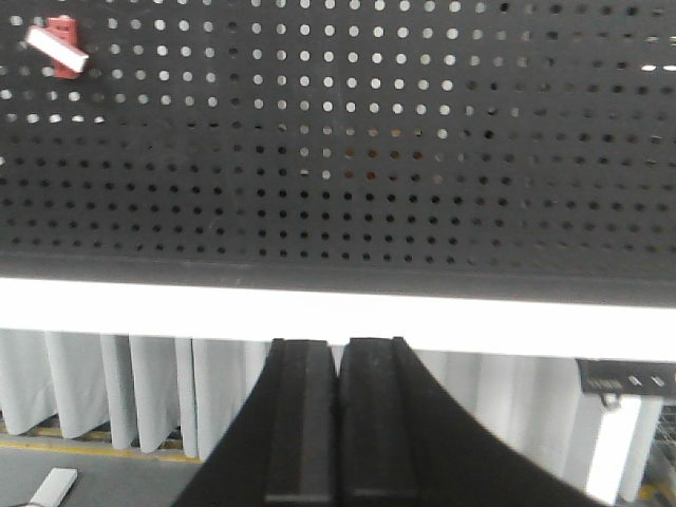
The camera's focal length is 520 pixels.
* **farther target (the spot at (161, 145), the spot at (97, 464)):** the spot at (97, 464)
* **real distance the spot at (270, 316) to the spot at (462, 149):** 18.7 cm
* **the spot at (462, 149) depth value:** 36.6 cm
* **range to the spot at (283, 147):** 37.6 cm
